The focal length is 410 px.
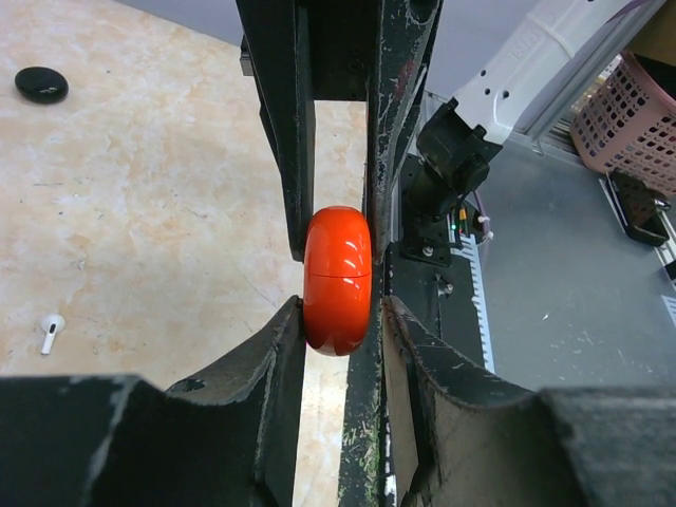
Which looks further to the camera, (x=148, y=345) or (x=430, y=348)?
(x=148, y=345)

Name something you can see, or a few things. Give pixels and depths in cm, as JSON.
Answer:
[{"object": "white earbud", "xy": [49, 333], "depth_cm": 32.3}]

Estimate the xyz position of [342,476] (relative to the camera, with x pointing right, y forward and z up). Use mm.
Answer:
(-1, 353, -192)

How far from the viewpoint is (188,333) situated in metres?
0.372

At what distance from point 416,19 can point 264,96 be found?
0.049 m

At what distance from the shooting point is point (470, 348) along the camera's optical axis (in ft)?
1.517

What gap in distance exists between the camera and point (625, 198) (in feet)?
2.464

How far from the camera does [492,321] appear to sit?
49.9cm

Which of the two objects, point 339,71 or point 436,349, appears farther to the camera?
point 339,71

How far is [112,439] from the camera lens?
1.29 inches

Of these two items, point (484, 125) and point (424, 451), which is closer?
point (424, 451)

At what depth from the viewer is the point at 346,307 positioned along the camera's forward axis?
0.118 meters

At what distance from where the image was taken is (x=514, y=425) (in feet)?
0.141

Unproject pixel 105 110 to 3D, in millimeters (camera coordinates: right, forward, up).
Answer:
(-285, 488, 172)

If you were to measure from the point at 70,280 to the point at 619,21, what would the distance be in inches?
32.72

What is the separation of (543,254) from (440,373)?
59.4cm

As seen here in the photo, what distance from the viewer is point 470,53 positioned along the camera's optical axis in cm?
70.8

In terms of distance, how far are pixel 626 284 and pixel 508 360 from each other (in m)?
0.308
